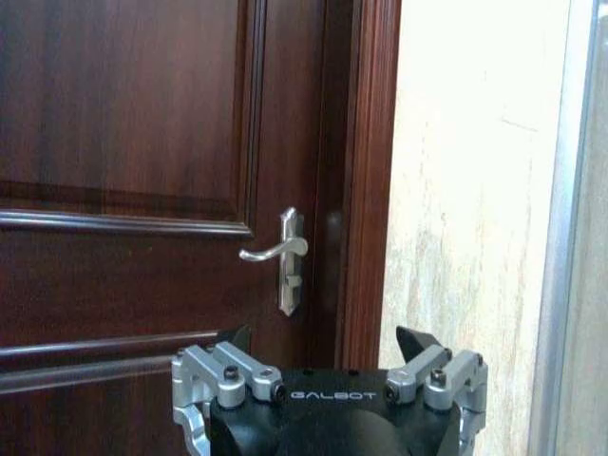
How far away from the viewer does the silver lever handle at [281, 251] sit? I need it in centimeters. Digits only. Answer: 51.4
How far away from the viewer does point [167, 37] sit? I need it in centimeters. Digits only. Answer: 47.0
How far away from the viewer does point [249, 108] sit? I need it in centimeters. Digits only. Answer: 52.5
How far away from the viewer does point [387, 125] sit? I need it in centimeters. Digits only. Answer: 50.1
